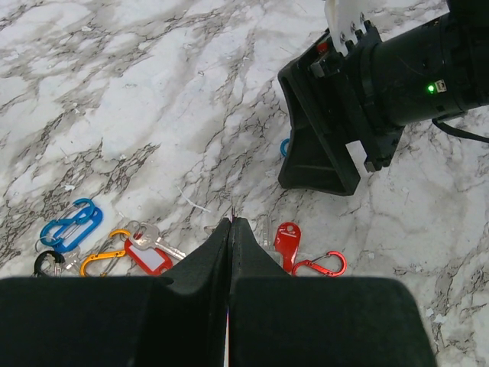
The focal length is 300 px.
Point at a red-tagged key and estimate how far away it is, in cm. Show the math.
Position in the image: (287, 238)
Endpoints: (274, 243), (297, 249)
Apparent size = sqrt((297 - 274)^2 + (249 - 243)^2) = 24 px
True size: about 2.1 cm
Distance = focal length * true size / apparent size = 300 * 2.1 / 24 = 26.2 cm
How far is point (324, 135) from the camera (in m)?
0.20
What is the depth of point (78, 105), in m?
0.31
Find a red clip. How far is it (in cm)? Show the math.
Position in the image: (306, 263)
Endpoints: (297, 263), (346, 263)
Apparent size = 346 - 297 = 49 px
True size: about 4.5 cm
Distance = focal length * true size / apparent size = 300 * 4.5 / 49 = 27.6 cm
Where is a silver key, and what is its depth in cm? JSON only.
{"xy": [150, 238], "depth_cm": 26.5}
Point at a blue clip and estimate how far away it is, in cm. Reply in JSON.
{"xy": [79, 219], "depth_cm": 26.2}
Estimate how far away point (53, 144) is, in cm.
29.4
